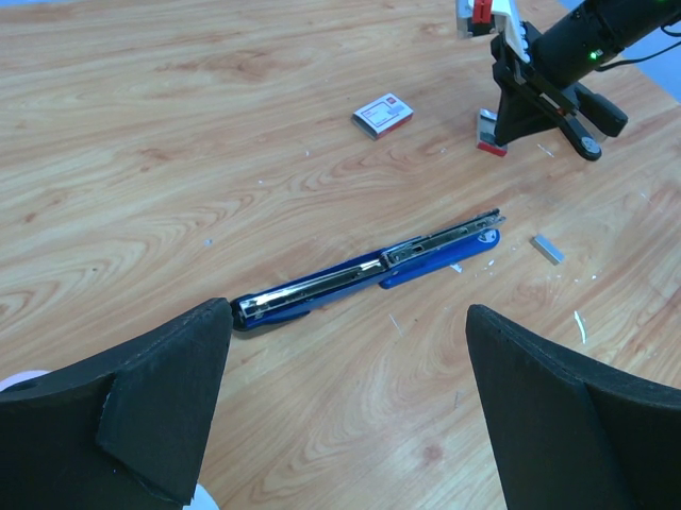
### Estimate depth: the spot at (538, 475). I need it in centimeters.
~9.6 centimeters.

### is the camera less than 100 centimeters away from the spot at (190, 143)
Yes.

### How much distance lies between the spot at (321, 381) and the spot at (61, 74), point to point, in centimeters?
~38.9 centimeters.

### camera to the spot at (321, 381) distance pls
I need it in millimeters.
~319 millimeters.

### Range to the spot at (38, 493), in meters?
~0.063 meters.

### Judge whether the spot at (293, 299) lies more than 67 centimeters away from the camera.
No.

